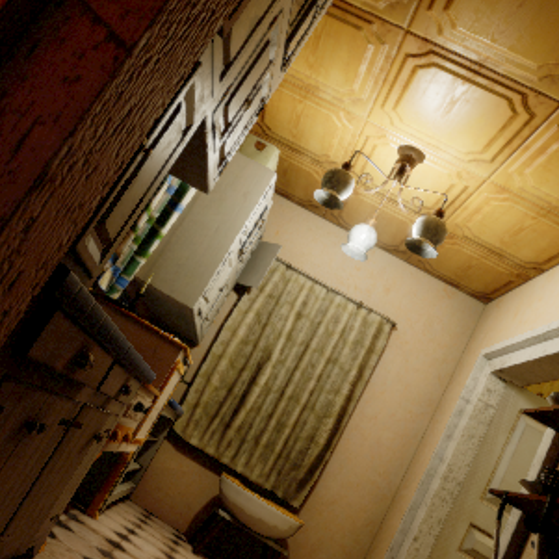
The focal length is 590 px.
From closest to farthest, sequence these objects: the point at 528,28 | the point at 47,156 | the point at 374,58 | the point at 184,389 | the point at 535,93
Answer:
the point at 47,156
the point at 528,28
the point at 535,93
the point at 374,58
the point at 184,389

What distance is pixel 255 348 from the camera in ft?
16.6

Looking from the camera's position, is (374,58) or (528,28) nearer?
(528,28)

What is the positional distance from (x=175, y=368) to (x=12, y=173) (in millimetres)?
2438

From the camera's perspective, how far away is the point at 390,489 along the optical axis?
16.1 ft

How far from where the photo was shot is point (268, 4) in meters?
1.86

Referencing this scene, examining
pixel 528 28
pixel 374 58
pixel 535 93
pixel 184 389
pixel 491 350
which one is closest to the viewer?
pixel 528 28

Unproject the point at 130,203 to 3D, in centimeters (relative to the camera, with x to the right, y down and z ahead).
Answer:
(-41, -21, 158)

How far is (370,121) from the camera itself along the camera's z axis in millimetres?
3902

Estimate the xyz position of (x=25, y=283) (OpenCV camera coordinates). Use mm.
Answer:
(-386, 6, 855)

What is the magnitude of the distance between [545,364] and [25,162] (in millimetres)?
3683

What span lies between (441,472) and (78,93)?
4.00m

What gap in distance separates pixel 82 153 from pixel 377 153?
354cm

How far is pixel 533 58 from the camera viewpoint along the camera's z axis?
2.91 m

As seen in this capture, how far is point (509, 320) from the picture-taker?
15.2ft

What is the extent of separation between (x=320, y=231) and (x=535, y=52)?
277 cm

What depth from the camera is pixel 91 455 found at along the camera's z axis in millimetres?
2126

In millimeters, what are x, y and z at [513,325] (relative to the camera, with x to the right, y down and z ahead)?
(1641, 334, 4492)

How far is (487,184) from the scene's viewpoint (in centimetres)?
391

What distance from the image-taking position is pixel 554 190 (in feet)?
12.0

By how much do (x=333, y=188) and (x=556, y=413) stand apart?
169 centimetres

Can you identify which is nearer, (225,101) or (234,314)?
(225,101)

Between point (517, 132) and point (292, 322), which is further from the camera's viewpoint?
point (292, 322)
